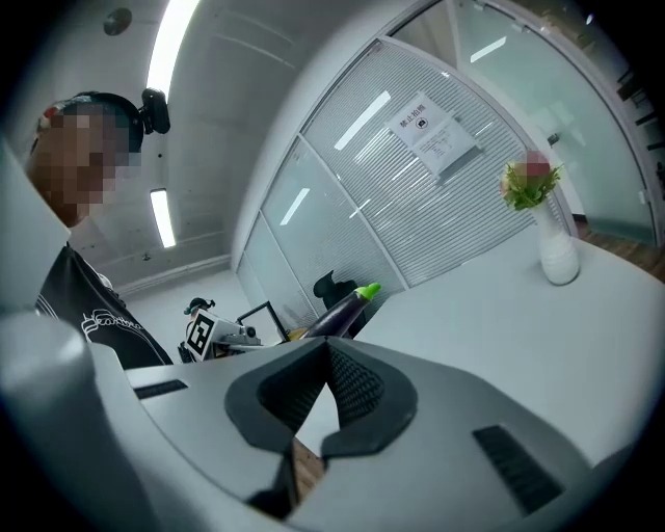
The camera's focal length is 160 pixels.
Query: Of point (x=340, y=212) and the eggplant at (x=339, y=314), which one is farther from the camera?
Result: My answer is point (x=340, y=212).
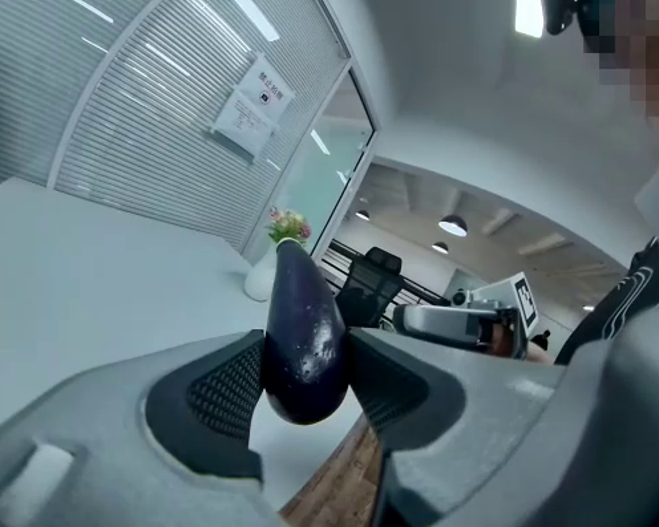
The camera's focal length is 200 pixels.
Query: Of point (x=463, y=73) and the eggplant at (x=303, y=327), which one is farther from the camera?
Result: My answer is point (x=463, y=73).
